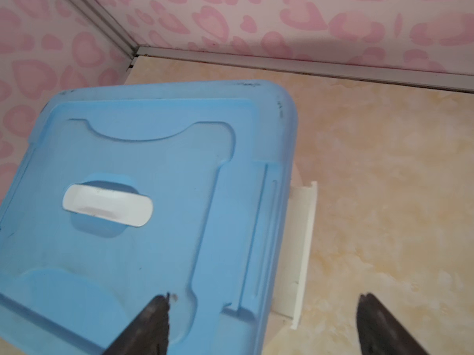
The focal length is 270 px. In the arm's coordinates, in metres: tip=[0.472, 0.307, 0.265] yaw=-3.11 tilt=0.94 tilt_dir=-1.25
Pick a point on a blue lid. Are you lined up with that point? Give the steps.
Blue lid: at (193, 145)
Where the gripper would land if lowered straight down: (336, 292)
Gap right in the picture ≈ -0.088 m
Gap up in the picture ≈ 0.111 m
Picture right, in the arm's axes = (cos(yaw), sin(yaw)) = (cos(-3.11), sin(-3.11)) = (-1.000, -0.032)
Picture up, in the arm's axes = (-sin(yaw), cos(yaw)) = (0.032, -1.000)
Move = gap right × picture right + gap up × picture up = -0.088 × (-1.000, -0.032) + 0.111 × (0.032, -1.000) = (0.092, -0.108) m
New position = tip + move = (0.472, 0.307) + (0.092, -0.108) = (0.564, 0.199) m
Distance to move = √(0.092² + (-0.108)²) = 0.142 m
Lined up (within 0.02 m)? 0.142 ≥ 0.02, so no
